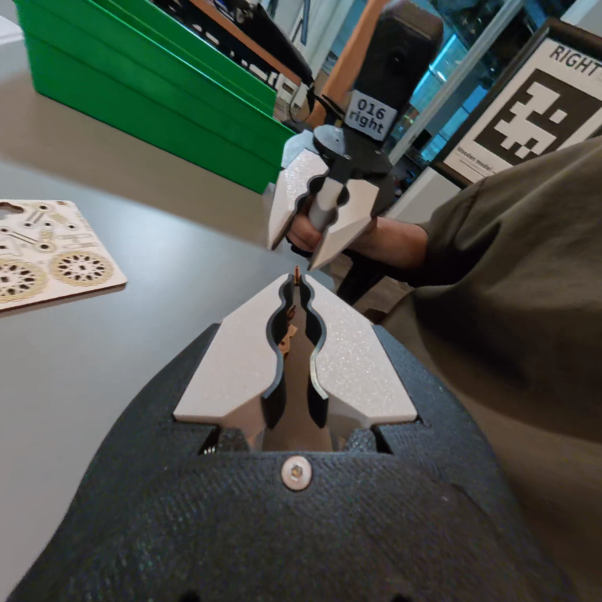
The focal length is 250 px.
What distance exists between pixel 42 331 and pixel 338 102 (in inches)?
112.35

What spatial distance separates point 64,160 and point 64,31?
12.1 cm

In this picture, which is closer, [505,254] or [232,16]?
[505,254]

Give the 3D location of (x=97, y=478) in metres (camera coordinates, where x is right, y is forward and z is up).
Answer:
(-0.042, 0.052, -0.037)

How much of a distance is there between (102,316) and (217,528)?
16.9 cm

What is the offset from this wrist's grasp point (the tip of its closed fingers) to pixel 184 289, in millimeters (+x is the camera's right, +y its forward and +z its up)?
(-98, 59, -5)

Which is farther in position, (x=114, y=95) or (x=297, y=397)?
(x=114, y=95)

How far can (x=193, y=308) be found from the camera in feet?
0.673

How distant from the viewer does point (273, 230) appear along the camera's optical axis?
0.152m

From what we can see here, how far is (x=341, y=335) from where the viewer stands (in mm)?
90

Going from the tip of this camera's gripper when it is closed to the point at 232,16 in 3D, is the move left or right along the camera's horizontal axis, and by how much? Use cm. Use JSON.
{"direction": "left", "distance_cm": 32.8}

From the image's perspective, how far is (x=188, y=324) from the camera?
0.635 feet

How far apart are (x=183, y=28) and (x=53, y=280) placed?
0.446 metres

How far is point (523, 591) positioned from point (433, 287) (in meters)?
0.325

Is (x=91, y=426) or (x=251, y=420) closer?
(x=251, y=420)

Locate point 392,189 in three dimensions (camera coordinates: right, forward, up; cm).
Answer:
(7.5, 20.8, 9.2)

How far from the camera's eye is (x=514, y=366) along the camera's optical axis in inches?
8.52

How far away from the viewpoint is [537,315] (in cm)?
20.5

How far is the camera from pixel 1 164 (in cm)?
19.3

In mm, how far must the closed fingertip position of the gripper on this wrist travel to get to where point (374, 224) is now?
189

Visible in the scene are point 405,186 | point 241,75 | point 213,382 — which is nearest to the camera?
point 213,382

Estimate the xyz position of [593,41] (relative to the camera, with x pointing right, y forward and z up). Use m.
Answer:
(0.556, 0.480, 0.494)

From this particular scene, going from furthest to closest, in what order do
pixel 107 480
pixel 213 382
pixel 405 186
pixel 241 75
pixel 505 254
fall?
pixel 405 186, pixel 241 75, pixel 505 254, pixel 213 382, pixel 107 480

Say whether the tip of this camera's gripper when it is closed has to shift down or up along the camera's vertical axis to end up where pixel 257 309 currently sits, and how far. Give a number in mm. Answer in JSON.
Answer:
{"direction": "down", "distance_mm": 18}

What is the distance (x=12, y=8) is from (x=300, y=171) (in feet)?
1.692

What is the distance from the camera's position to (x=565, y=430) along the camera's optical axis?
17.7 cm

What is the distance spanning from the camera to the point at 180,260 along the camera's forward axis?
9.01 inches
